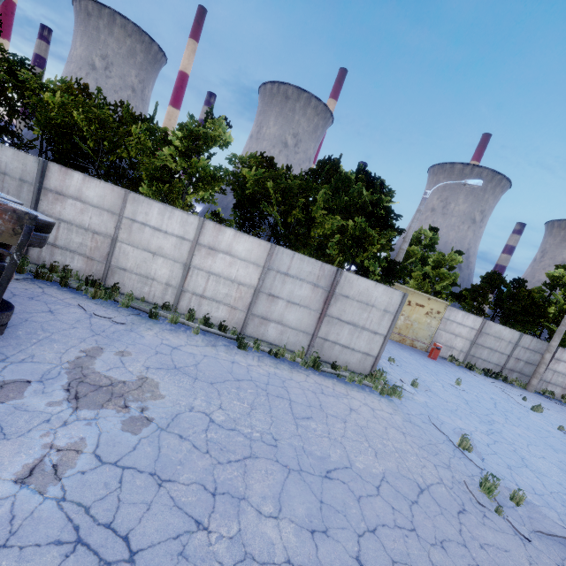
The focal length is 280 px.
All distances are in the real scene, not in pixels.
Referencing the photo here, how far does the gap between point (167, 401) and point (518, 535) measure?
789cm

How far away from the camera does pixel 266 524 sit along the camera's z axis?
4227 mm

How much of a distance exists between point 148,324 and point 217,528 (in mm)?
6570

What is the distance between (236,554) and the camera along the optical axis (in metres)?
3.70

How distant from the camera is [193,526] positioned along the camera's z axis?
12.6ft

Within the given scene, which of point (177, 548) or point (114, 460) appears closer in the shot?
point (177, 548)

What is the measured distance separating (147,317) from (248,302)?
11.7 feet

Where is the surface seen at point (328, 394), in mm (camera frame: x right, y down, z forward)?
(1432, 3518, 8898)

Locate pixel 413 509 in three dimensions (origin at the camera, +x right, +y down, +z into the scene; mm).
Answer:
(2560, 4452, 5555)

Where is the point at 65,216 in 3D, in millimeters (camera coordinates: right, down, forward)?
(-7804, -2400, 10172)

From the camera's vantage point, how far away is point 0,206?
506cm

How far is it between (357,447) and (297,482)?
2.29 metres

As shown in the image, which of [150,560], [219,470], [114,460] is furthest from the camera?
[219,470]

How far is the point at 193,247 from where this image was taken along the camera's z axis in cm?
1040

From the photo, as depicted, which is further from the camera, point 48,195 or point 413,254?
point 413,254

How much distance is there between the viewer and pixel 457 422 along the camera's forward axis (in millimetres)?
10469

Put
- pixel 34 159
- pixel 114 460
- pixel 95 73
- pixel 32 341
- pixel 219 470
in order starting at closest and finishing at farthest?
pixel 114 460, pixel 219 470, pixel 32 341, pixel 34 159, pixel 95 73

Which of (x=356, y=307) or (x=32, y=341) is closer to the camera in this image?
(x=32, y=341)

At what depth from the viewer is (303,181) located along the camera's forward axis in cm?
1505

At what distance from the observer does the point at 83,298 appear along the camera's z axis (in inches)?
364

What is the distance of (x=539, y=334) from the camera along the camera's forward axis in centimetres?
2488

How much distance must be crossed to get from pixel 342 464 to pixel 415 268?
34039 millimetres

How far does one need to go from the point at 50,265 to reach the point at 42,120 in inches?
222
